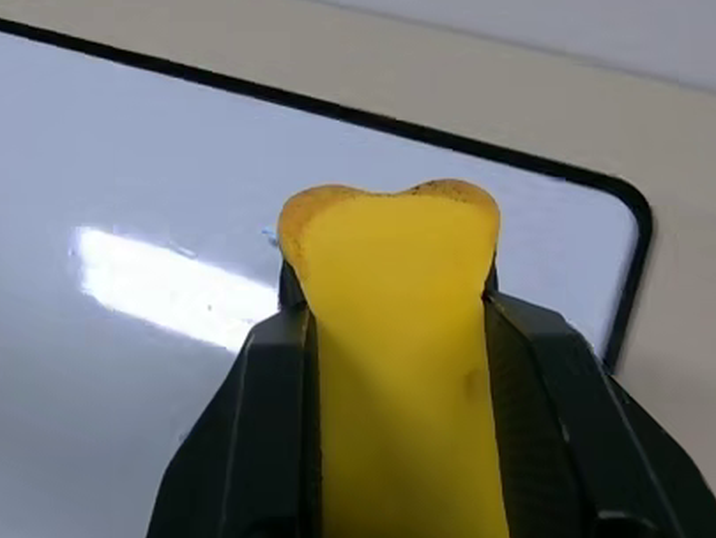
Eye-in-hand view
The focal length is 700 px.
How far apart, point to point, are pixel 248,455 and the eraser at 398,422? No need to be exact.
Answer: 3 centimetres.
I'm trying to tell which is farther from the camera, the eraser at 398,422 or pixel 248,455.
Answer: The eraser at 398,422.
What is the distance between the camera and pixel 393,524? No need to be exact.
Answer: 9 centimetres.
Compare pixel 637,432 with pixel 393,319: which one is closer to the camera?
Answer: Pixel 637,432.
